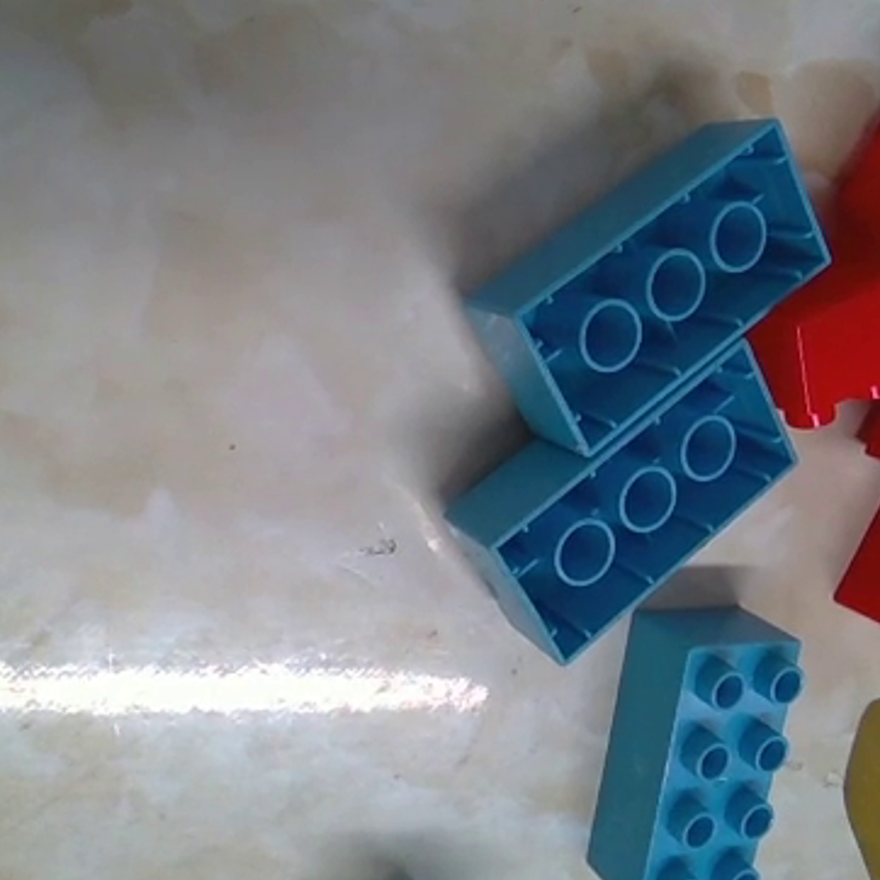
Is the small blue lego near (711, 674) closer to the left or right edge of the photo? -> Right.
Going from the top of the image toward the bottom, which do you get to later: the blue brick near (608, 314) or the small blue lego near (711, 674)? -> The small blue lego.
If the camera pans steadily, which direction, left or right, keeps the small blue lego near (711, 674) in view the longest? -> Right.
